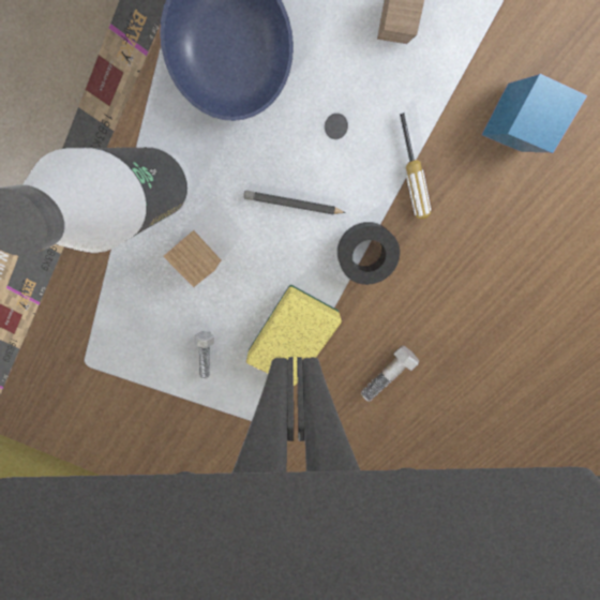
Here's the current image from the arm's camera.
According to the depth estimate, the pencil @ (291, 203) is 32.1 cm from the camera.
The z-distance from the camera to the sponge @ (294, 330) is 35.5 cm.
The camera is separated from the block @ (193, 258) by 31.7 cm.
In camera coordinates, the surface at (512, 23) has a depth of 27.4 cm.
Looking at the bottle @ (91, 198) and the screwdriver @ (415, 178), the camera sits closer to the bottle.
